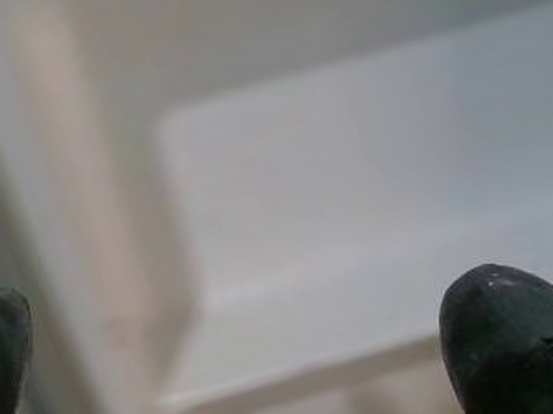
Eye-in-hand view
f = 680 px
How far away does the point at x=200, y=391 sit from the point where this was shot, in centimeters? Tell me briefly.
Along the camera's viewing axis, the point at x=200, y=391 is 31.8 centimeters out.
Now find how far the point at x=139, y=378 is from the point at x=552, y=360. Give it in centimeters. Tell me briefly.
The distance separating the point at x=552, y=360 and the point at x=139, y=378 is roughly 27.6 centimeters.
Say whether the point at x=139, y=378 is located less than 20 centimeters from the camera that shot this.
no
